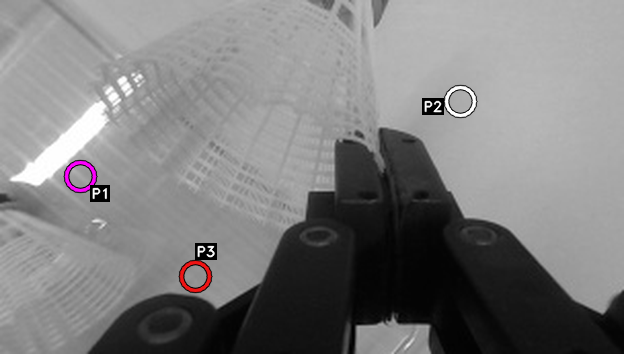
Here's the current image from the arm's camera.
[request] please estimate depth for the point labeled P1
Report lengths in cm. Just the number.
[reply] 23.5
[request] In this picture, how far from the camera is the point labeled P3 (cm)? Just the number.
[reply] 23.5
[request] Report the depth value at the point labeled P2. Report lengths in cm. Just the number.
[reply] 24.1
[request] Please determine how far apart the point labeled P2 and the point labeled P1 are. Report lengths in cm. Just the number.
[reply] 20.2
